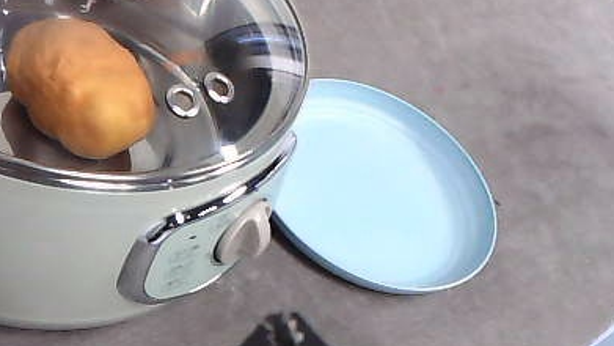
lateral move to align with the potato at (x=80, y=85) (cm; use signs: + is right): -10.3
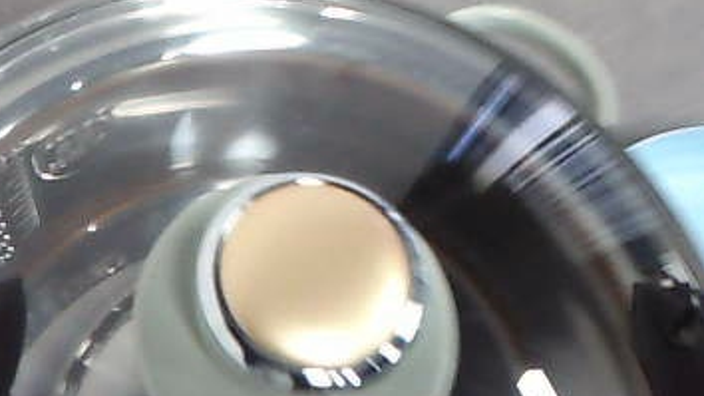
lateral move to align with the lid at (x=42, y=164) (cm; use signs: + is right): -8.5
